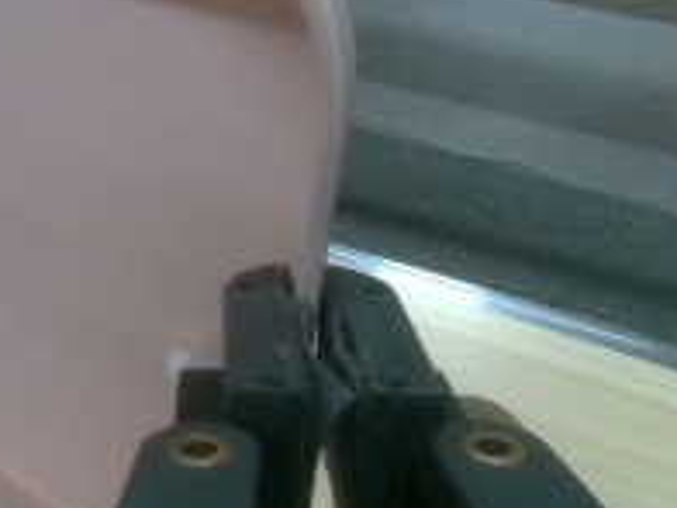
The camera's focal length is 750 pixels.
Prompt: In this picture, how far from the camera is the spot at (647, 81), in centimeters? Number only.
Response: 182.2

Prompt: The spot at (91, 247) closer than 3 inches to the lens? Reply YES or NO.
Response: NO.

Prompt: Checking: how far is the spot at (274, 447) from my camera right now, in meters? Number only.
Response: 0.077

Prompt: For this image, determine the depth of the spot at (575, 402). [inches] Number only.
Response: 15.4

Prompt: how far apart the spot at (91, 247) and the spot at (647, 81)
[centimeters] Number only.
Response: 185.9

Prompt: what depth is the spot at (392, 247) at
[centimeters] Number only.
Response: 135.7

